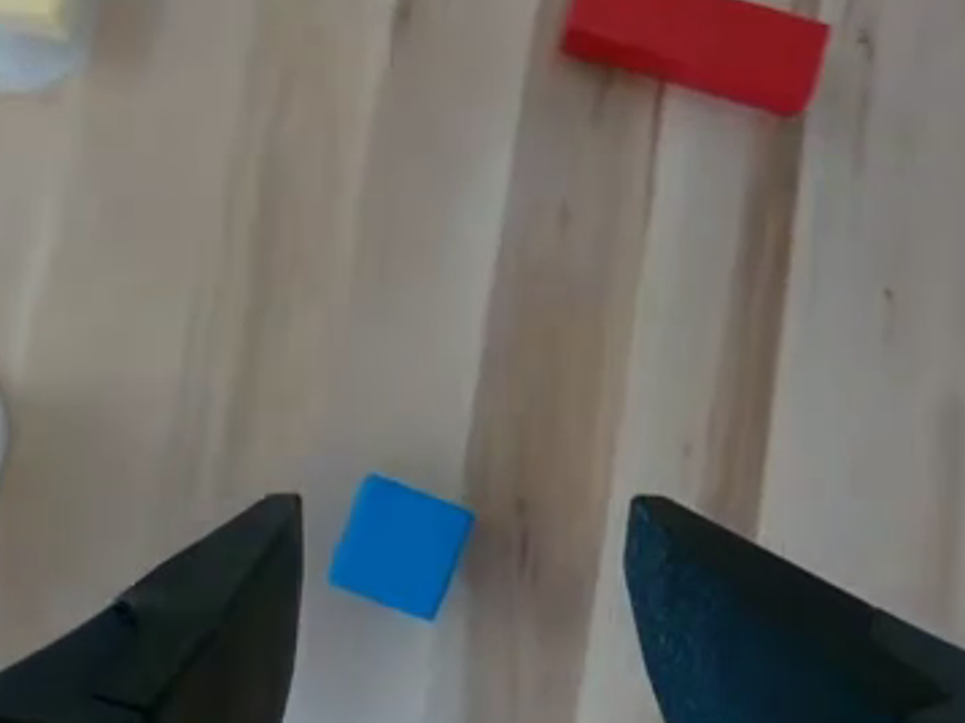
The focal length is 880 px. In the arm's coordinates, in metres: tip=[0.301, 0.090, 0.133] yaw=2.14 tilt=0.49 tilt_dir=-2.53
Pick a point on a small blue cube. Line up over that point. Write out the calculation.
Small blue cube: at (397, 557)
Going straight down, the gripper lands at: (452, 525)
Gap right in the picture ≈ -0.015 m
Gap up in the picture ≈ -0.008 m
Picture right, in the arm's axes = (cos(yaw), sin(yaw)) = (cos(2.14), sin(2.14)) = (-0.539, 0.842)
Picture up, in the arm's axes = (-sin(yaw), cos(yaw)) = (-0.842, -0.539)
Move = gap right × picture right + gap up × picture up = -0.015 × (-0.539, 0.842) + (-0.008) × (-0.842, -0.539) = (0.015, -0.008) m
Goal = tip + move = (0.301, 0.090) + (0.015, -0.008) = (0.316, 0.082) m
Length of the move = √(0.015² + (-0.008)²) = 0.017 m
Lined up to begin with (within 0.02 m)? 0.017 < 0.02, so yes
